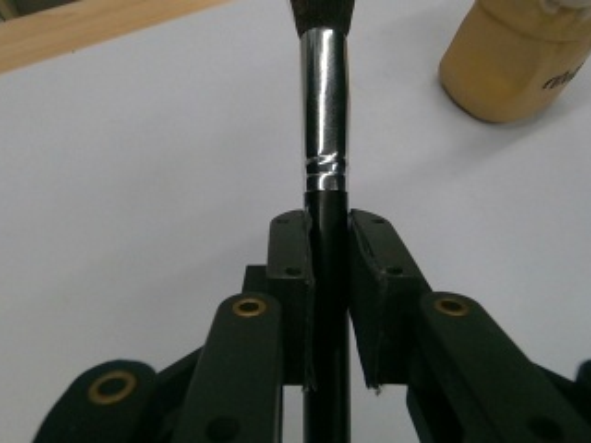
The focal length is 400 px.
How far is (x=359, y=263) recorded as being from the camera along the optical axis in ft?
0.276

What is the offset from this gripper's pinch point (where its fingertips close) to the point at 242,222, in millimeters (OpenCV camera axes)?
(-36, -7, 105)

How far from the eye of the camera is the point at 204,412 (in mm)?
48

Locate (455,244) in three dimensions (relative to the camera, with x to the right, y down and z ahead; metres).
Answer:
(0.085, 0.012, 0.216)

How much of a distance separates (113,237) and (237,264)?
0.227 feet

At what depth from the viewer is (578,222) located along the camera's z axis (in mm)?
225

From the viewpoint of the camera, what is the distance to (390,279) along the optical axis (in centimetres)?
7.3

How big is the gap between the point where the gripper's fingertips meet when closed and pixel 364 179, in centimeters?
13.0

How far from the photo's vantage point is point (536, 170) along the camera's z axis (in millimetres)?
242

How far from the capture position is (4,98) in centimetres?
26.1

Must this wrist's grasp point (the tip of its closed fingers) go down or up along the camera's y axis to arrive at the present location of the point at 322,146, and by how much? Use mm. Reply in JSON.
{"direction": "up", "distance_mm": 24}

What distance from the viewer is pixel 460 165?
0.243 meters

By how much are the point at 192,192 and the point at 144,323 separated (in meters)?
0.077

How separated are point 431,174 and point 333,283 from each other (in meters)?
0.171

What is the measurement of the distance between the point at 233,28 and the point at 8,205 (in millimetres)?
199

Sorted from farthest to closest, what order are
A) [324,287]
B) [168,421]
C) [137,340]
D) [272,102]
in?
1. [272,102]
2. [137,340]
3. [324,287]
4. [168,421]

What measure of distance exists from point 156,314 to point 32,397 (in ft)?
0.200

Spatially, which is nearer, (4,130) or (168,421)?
(168,421)

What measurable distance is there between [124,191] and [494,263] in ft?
0.675

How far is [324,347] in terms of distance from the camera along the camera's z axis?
0.287 ft

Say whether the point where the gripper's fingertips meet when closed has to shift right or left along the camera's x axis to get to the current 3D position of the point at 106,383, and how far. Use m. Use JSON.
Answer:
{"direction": "left", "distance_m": 0.034}

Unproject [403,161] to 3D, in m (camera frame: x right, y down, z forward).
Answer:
(0.065, -0.036, 0.243)

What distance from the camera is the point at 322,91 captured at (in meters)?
0.092

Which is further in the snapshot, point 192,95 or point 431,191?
point 192,95

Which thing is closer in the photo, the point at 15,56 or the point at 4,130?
the point at 4,130

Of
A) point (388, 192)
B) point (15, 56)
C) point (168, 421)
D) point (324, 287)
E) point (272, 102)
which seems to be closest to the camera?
point (168, 421)

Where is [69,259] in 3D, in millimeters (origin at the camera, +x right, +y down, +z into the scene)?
(-118, 20, 205)
